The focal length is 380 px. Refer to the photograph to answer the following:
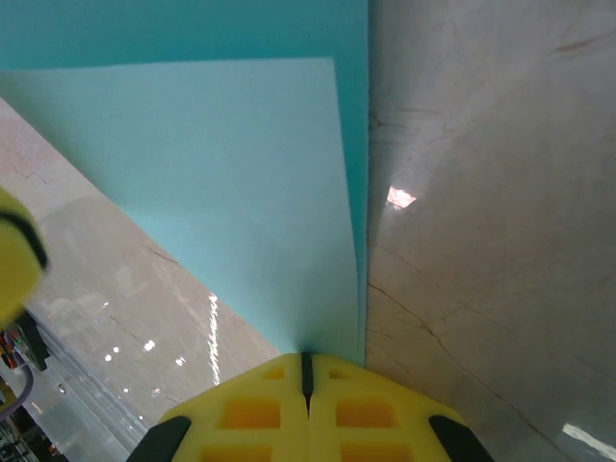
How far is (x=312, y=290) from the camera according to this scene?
0.08 m

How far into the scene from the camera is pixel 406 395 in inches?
2.71

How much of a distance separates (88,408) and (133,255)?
27.7cm

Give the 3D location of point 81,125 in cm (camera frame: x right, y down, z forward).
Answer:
(-6.0, -2.9, 10.2)

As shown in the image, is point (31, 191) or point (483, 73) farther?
point (31, 191)

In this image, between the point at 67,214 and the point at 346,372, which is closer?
the point at 346,372

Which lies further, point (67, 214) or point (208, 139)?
point (67, 214)

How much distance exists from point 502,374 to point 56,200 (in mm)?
167

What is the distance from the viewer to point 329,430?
5.9 cm

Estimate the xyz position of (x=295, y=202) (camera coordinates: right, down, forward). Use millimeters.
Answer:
(-1, -6, 71)

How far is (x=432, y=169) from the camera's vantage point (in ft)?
0.18

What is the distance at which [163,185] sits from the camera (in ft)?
0.31

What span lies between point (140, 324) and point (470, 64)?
6.07 inches

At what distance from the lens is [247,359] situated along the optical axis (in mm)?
114

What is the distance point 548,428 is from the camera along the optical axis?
6.1 cm

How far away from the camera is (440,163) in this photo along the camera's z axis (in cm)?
5.3

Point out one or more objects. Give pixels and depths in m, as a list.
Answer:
- paper (212,173): 0.081 m
